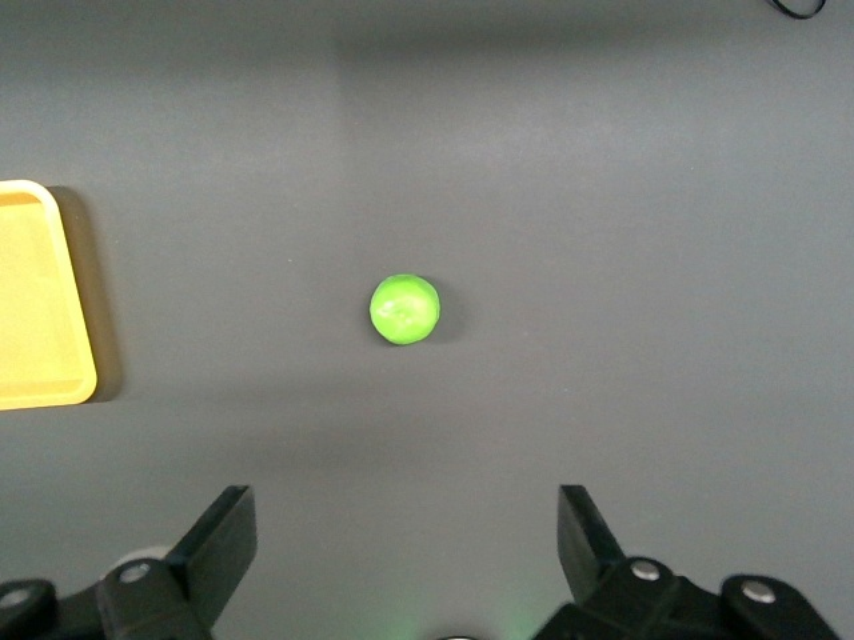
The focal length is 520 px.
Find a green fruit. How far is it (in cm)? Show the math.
Location: (404, 303)
Edge pixels: (370, 310), (439, 310)
Size in pixels = 439 − 370 = 69 px
True size ≈ 7.5 cm
Depth = focal length × true size ÷ size in pixels = 520 × 7.5 ÷ 69 = 56.5 cm
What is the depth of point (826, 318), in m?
0.608
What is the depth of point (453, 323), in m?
0.621
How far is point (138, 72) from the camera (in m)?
0.576
